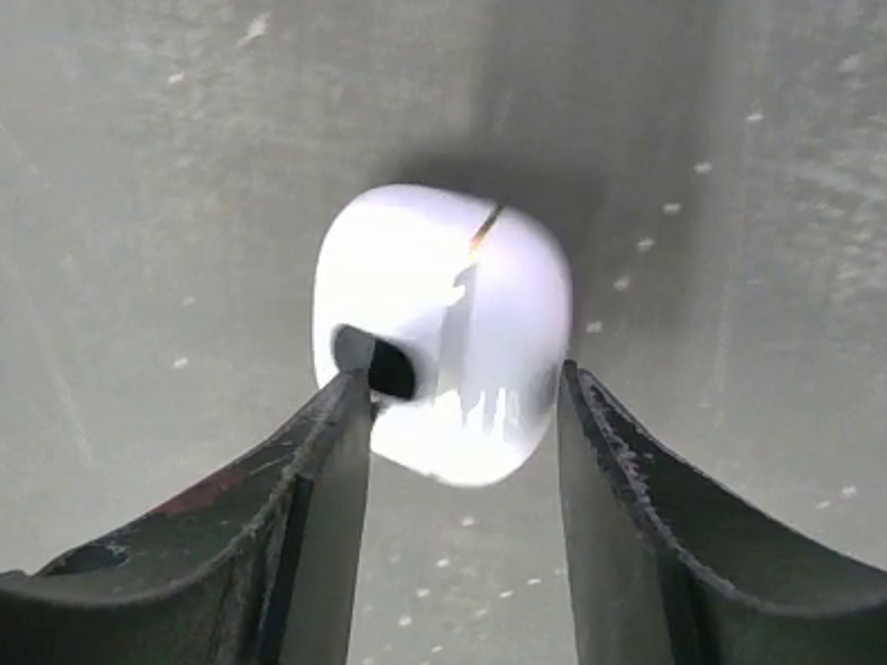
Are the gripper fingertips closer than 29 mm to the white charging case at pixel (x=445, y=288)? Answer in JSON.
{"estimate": true}
